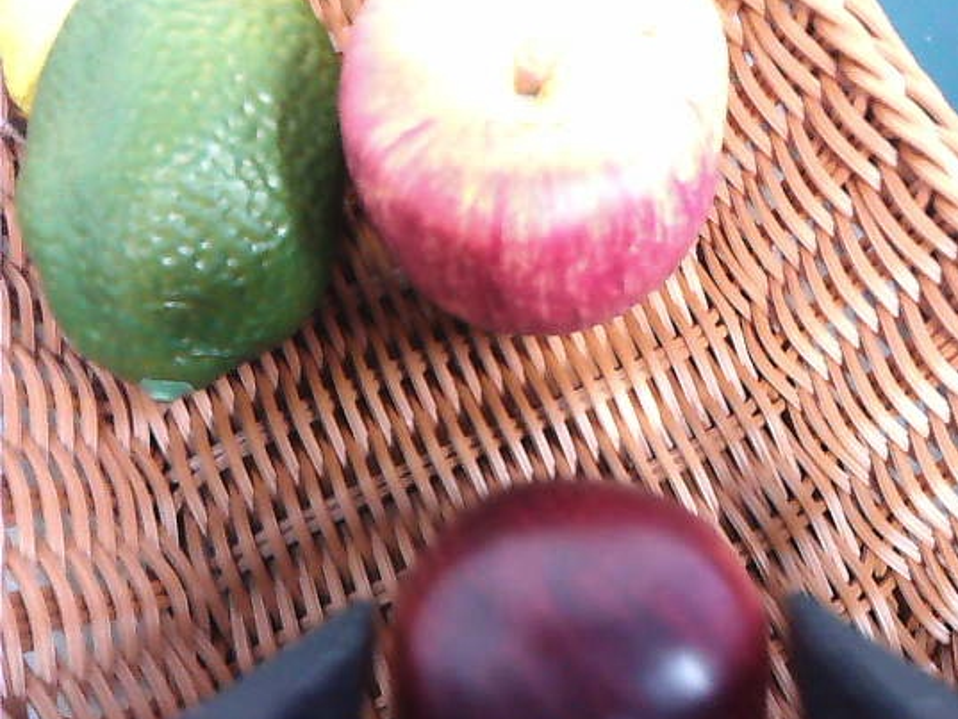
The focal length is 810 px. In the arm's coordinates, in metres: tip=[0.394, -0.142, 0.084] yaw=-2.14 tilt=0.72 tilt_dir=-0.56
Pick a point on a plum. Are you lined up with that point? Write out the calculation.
Plum: at (580, 680)
Spot straight below the gripper: (590, 618)
Gap right in the picture ≈ -0.001 m
Gap up in the picture ≈ -0.009 m
Picture right, in the arm's axes = (cos(yaw), sin(yaw)) = (cos(-2.14), sin(-2.14)) = (-0.539, -0.842)
Picture up, in the arm's axes = (-sin(yaw), cos(yaw)) = (0.842, -0.539)
Move = gap right * picture right + gap up * picture up = -0.001 * (-0.539, -0.842) + (-0.009) * (0.842, -0.539) = (-0.007, 0.006) m
Target = tip + move = (0.394, -0.142) + (-0.007, 0.006) = (0.387, -0.136) m
Distance to move = sqrt((-0.007)^2 + 0.006^2) = 0.009 m
Lined up (within 0.02 m)? 0.009 < 0.02, so yes
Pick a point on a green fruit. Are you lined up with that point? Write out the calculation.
Green fruit: at (181, 182)
Spot straight below the gripper: (590, 618)
Gap right in the picture ≈ -0.068 m
Gap up in the picture ≈ 0.071 m
Picture right, in the arm's axes = (cos(yaw), sin(yaw)) = (cos(-2.14), sin(-2.14)) = (-0.539, -0.842)
Picture up, in the arm's axes = (-sin(yaw), cos(yaw)) = (0.842, -0.539)
Move = gap right * picture right + gap up * picture up = -0.068 * (-0.539, -0.842) + 0.071 * (0.842, -0.539) = (0.096, 0.019) m
Target = tip + move = (0.394, -0.142) + (0.096, 0.019) = (0.490, -0.123) m
Distance to move = sqrt(0.096^2 + 0.019^2) = 0.098 m
Lined up (within 0.02 m)? 0.098 >= 0.02, so no
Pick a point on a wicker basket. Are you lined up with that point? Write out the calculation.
Wicker basket: at (892, 443)
Spot straight below the gripper: (590, 618)
Gap right in the picture ≈ 0.061 m
Gap up in the picture ≈ 0.039 m
Picture right, in the arm's axes = (cos(yaw), sin(yaw)) = (cos(-2.14), sin(-2.14)) = (-0.539, -0.842)
Picture up, in the arm's axes = (-sin(yaw), cos(yaw)) = (0.842, -0.539)
Move = gap right * picture right + gap up * picture up = 0.061 * (-0.539, -0.842) + 0.039 * (0.842, -0.539) = (0.000, -0.072) m
Target = tip + move = (0.394, -0.142) + (0.000, -0.072) = (0.394, -0.214) m
Distance to move = sqrt(0.000^2 + (-0.072)^2) = 0.072 m
Lined up (within 0.02 m)? 0.072 >= 0.02, so no
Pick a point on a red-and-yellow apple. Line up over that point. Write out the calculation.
Red-and-yellow apple: at (537, 156)
Spot straight below the gripper: (590, 618)
Gap right in the picture ≈ -0.008 m
Gap up in the picture ≈ 0.068 m
Picture right, in the arm's axes = (cos(yaw), sin(yaw)) = (cos(-2.14), sin(-2.14)) = (-0.539, -0.842)
Picture up, in the arm's axes = (-sin(yaw), cos(yaw)) = (0.842, -0.539)
Move = gap right * picture right + gap up * picture up = -0.008 * (-0.539, -0.842) + 0.068 * (0.842, -0.539) = (0.062, -0.030) m
Target = tip + move = (0.394, -0.142) + (0.062, -0.030) = (0.456, -0.172) m
Distance to move = sqrt(0.062^2 + (-0.030)^2) = 0.069 m
Lined up before moving (within 0.02 m)? 0.069 >= 0.02, so no
